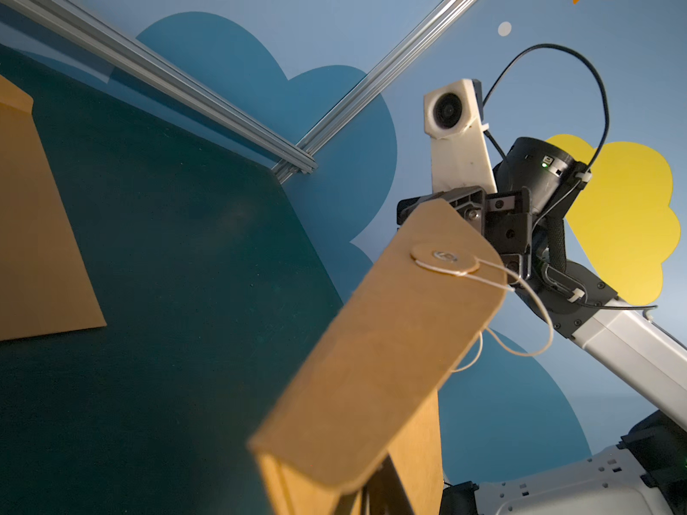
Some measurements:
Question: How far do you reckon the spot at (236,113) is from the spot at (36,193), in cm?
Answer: Close to 34.6 cm.

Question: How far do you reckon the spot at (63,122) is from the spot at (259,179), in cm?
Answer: Close to 34.9 cm.

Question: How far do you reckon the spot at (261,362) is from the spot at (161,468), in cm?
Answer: Close to 16.1 cm.

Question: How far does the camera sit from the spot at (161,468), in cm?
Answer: 23.5 cm from the camera.

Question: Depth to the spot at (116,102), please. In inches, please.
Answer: About 16.6 in.

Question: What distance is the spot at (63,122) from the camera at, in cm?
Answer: It's 33.6 cm away.

